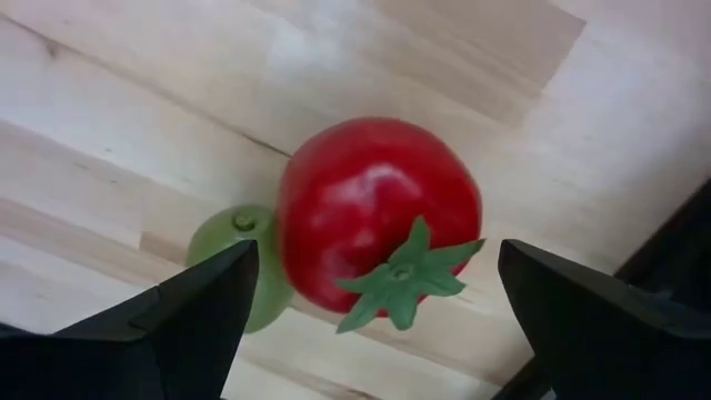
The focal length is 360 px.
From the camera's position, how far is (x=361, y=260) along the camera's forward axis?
0.348 ft

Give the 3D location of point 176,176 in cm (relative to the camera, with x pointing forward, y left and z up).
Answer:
(17.0, 8.4, 1.0)

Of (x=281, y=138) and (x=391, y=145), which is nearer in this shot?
(x=391, y=145)

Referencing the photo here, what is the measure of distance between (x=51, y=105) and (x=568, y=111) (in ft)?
0.720

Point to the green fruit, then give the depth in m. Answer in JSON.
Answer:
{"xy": [270, 281], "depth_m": 0.143}

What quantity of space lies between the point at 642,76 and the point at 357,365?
0.656ft

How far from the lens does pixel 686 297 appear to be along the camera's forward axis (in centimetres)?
15.3

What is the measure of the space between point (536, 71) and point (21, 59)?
0.688 ft

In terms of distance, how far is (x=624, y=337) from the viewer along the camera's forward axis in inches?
2.56

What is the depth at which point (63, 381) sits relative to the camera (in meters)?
0.043

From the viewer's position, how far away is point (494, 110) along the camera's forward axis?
143mm

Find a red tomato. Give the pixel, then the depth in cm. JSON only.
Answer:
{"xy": [378, 227], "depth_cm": 10.3}

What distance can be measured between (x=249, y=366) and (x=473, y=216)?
18.7 centimetres

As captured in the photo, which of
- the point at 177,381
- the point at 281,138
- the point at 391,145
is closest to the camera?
the point at 177,381

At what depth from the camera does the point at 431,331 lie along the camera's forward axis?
0.659 ft

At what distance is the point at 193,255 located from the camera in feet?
0.482

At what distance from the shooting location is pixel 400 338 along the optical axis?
206 millimetres

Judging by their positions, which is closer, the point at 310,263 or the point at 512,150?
the point at 310,263

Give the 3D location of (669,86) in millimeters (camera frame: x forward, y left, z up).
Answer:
(133, -117, 42)
